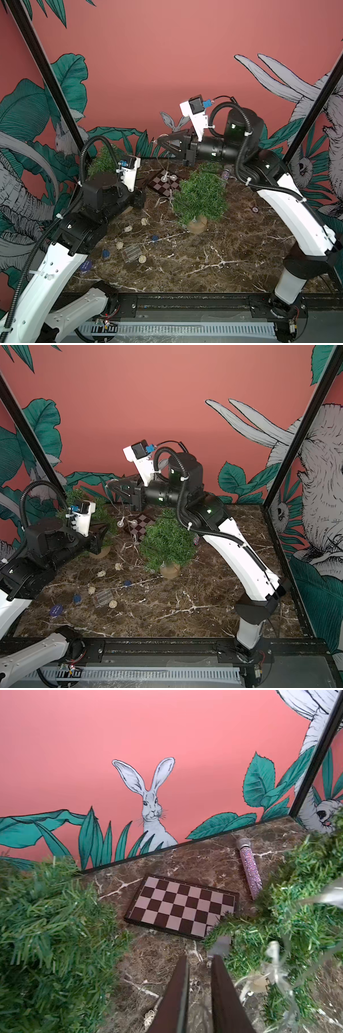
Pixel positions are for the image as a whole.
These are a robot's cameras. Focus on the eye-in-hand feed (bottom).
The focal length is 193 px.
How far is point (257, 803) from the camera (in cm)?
80.8
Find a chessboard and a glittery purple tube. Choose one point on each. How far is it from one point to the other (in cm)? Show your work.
Chessboard: at (182, 909), depth ≈ 50.3 cm
Glittery purple tube: at (250, 868), depth ≈ 60.8 cm
Gap in the image plane ≈ 22.8 cm
Depth gap = 60.8 - 50.3 = 10.5 cm
Straight-line distance = sqrt(gap in the image plane^2 + depth gap^2) = sqrt(22.8^2 + 10.5^2) = 25.1 cm
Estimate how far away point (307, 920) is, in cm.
20.8
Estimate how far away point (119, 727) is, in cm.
44.6
